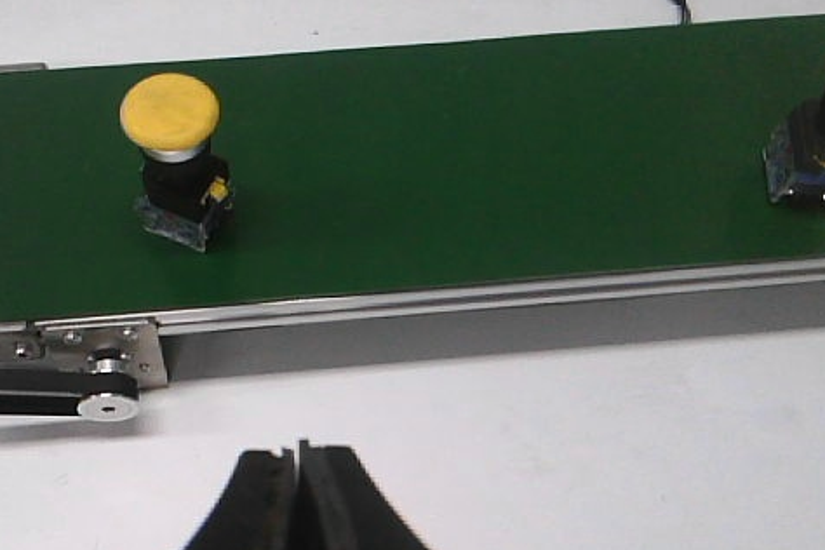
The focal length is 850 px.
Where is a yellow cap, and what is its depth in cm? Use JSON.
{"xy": [173, 112], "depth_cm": 33.3}
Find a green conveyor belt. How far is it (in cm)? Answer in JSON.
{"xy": [397, 169], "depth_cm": 40.7}
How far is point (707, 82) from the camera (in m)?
0.431
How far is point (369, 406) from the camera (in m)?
0.424
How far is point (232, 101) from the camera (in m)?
0.429
